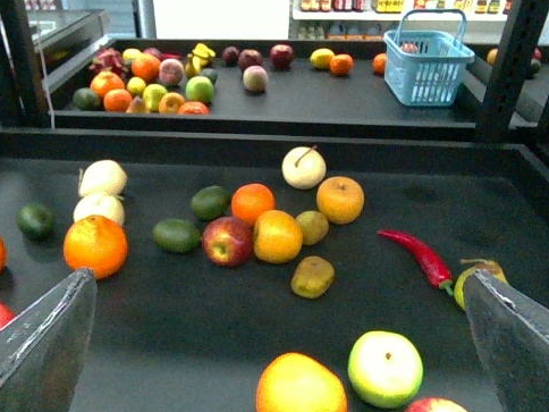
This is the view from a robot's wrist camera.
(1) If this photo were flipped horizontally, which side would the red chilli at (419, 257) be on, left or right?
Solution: left
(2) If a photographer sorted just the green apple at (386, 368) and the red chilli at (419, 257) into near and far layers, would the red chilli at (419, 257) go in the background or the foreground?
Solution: the background
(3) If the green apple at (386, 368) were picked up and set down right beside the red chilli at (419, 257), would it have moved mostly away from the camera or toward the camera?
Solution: away from the camera
